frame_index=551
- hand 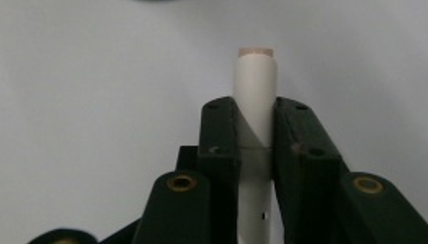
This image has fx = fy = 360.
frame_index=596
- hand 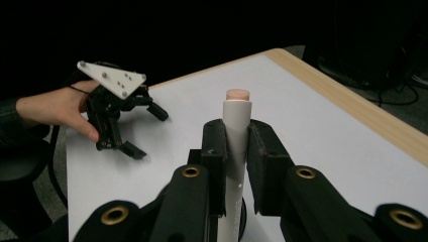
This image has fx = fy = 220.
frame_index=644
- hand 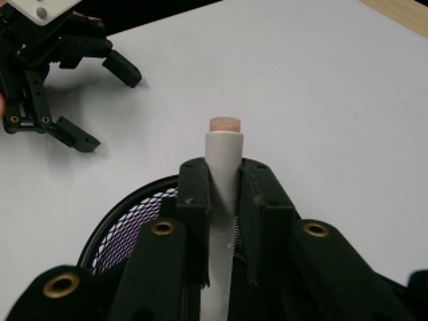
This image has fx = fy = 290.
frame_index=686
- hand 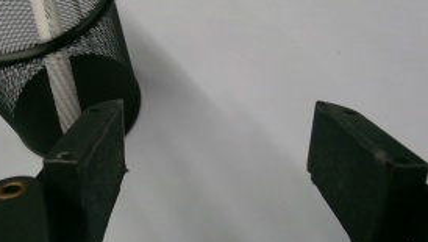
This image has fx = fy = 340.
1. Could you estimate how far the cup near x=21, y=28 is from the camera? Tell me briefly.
6.3 inches or so.
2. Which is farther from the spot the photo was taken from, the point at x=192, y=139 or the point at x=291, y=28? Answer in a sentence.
The point at x=291, y=28 is farther.
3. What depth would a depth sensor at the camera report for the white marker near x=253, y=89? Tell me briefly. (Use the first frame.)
Maybe 3.7 inches.
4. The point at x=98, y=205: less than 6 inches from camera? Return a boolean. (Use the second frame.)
false
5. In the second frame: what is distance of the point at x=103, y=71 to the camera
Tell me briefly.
Approximately 12.1 inches.
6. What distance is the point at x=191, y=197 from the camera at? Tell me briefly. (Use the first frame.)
2.5 inches or so.
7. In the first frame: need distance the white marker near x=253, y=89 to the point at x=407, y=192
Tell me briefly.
Best guess: 3.5 inches.
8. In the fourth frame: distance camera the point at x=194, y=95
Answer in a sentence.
The point at x=194, y=95 sits about 9.1 inches away.
